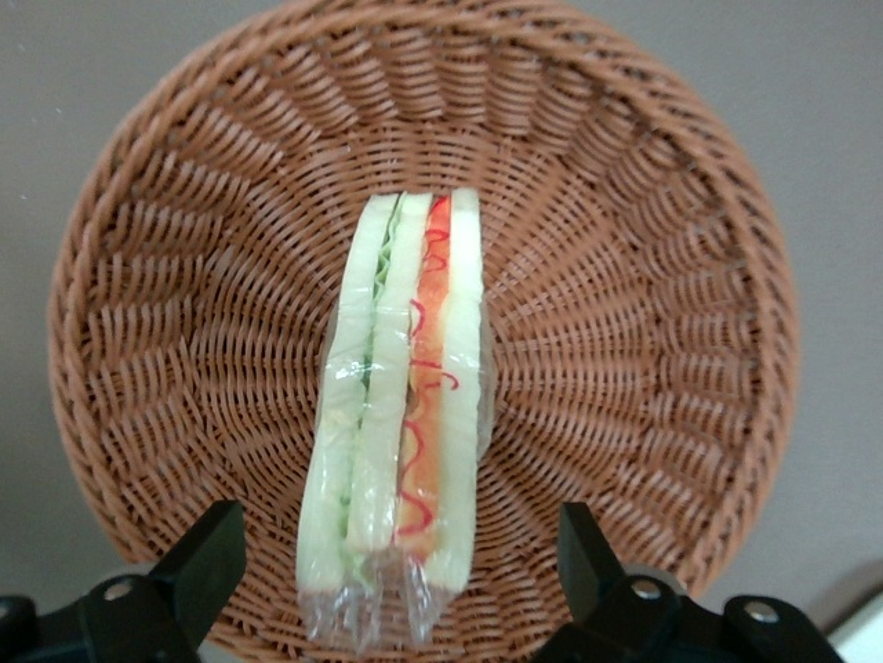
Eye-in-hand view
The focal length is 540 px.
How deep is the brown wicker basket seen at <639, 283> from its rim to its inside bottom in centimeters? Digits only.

4.6

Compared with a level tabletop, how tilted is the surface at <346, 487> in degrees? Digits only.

41

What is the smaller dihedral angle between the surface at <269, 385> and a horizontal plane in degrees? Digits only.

2

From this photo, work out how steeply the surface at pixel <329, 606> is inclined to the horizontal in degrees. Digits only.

5

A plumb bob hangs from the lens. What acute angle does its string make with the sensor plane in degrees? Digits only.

80

